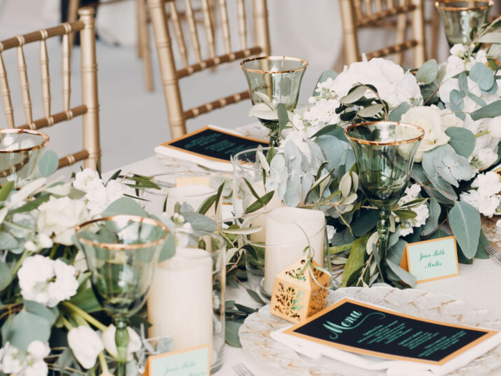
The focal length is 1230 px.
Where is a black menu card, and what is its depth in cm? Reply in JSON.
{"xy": [387, 333], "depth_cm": 142.4}
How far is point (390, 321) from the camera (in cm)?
144.9
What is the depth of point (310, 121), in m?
1.605
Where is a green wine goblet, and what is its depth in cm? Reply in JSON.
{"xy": [384, 170], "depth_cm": 146.1}
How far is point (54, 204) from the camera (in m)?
1.308
